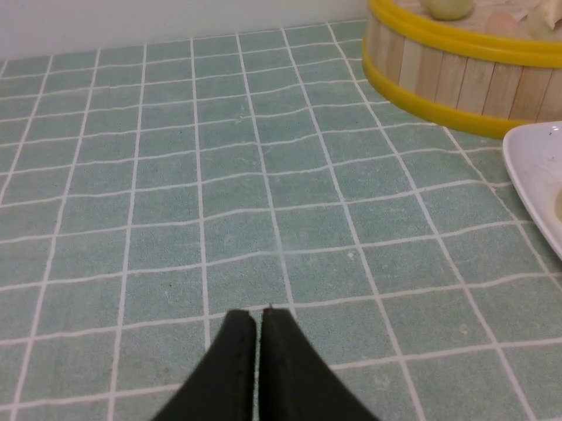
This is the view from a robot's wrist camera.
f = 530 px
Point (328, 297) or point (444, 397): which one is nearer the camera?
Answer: point (444, 397)
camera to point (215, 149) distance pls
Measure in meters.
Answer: 0.400 m
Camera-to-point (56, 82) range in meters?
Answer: 0.485 m
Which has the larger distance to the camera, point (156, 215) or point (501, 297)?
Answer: point (156, 215)
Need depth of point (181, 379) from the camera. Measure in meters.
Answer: 0.255 m
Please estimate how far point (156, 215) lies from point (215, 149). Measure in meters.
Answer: 0.080 m
